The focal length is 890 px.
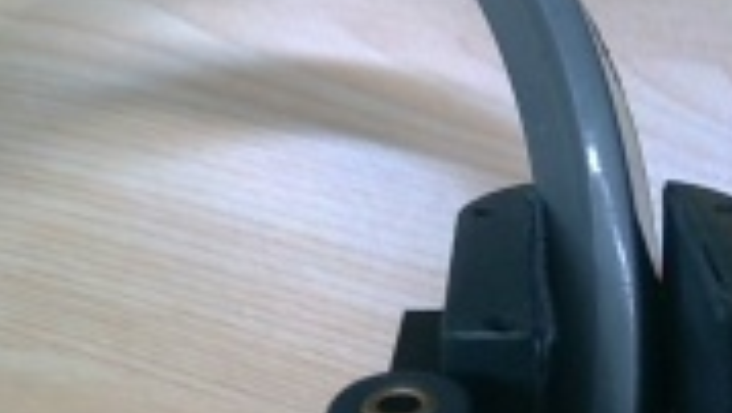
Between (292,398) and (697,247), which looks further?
(292,398)

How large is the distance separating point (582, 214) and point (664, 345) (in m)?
0.02

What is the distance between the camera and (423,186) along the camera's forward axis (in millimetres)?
202

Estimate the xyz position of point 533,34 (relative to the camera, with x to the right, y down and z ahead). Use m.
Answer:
(0.021, -0.021, 0.108)

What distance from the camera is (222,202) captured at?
220 mm

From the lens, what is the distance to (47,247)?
0.768 ft

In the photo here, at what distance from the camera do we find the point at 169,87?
0.793ft

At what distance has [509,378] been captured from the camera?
0.07 m

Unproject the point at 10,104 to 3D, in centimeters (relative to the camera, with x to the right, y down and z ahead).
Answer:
(-9.3, -2.8, 26.0)

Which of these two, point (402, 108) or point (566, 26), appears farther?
point (402, 108)

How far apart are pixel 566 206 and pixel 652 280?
1.3 cm

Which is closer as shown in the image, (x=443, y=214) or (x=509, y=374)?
(x=509, y=374)

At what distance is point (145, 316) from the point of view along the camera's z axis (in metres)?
0.21

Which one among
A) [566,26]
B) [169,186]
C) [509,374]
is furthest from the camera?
[169,186]

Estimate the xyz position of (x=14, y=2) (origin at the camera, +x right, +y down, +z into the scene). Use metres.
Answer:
(-0.099, -0.059, 0.277)

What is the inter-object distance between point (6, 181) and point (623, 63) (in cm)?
16.0

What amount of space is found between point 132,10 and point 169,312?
0.09 meters

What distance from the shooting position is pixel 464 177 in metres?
0.20

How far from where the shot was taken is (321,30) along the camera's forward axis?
23.2 centimetres

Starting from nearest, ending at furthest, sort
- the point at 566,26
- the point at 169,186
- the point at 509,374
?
the point at 509,374
the point at 566,26
the point at 169,186

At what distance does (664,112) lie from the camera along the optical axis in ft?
0.62

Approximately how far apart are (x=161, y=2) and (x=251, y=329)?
10.3cm

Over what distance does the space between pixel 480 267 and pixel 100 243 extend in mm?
160
